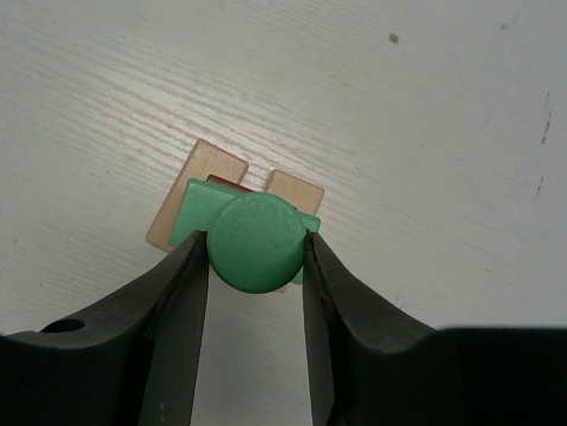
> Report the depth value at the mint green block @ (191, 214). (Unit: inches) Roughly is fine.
8 in
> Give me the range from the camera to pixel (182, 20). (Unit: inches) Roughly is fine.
10 in
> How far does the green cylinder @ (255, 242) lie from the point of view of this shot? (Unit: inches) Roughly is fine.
5 in
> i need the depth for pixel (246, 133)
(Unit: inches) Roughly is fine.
10 in
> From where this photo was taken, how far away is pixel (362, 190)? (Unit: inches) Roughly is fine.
10 in
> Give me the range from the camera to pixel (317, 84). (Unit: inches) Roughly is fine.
10 in
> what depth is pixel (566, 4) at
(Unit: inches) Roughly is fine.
11 in
